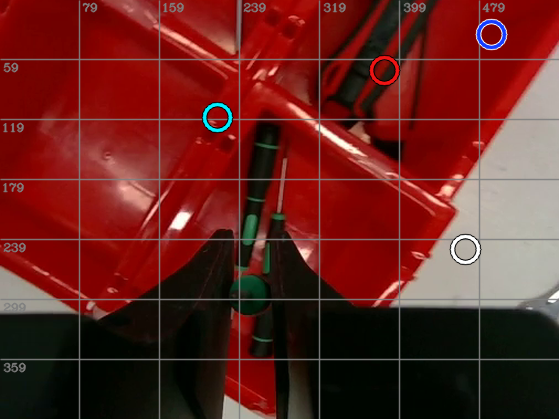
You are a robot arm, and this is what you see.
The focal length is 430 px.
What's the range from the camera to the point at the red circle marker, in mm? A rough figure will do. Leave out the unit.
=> 246
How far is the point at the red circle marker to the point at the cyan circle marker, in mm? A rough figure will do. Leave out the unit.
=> 107
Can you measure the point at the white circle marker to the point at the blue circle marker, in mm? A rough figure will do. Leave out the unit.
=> 142
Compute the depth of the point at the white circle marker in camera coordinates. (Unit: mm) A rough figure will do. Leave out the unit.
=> 305
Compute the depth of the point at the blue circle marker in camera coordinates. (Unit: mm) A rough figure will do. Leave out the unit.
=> 267
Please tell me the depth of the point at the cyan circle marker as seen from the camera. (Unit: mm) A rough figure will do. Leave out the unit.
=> 200
